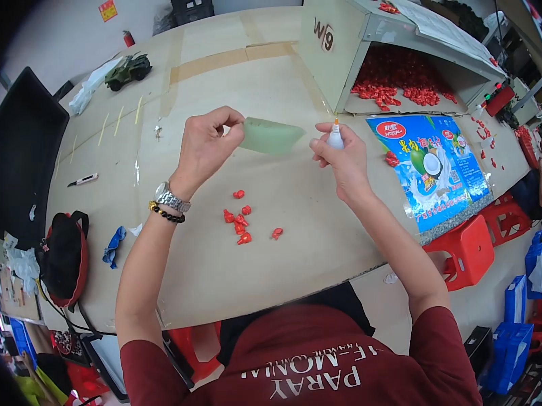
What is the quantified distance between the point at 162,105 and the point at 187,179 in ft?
1.172

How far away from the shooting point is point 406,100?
1.451 feet

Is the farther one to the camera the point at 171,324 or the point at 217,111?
the point at 171,324

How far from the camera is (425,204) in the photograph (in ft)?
1.219

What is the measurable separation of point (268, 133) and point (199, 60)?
47.0 centimetres

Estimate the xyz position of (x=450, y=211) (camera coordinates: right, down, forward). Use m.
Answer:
(0.431, 0.015, 0.364)

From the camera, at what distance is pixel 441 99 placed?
0.453 metres

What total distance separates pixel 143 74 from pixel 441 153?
92.1 cm

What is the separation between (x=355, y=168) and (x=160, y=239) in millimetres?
282

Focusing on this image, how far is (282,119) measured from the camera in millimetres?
432

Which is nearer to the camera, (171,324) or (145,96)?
(171,324)

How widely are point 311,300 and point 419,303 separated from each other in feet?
0.885

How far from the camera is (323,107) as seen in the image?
1.480ft

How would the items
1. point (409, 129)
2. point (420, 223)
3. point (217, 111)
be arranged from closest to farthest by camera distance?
1. point (217, 111)
2. point (420, 223)
3. point (409, 129)

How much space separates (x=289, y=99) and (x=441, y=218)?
0.459m

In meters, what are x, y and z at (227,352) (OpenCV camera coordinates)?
(-0.100, 0.314, 0.353)

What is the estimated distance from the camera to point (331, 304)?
1.467 feet

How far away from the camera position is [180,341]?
1.673 feet

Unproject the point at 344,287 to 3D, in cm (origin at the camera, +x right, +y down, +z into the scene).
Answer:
(18.4, 21.4, 47.5)

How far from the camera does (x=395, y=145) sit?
16.33 inches

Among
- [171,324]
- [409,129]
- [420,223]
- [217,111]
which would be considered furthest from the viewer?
[409,129]

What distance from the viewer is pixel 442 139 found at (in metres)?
0.427
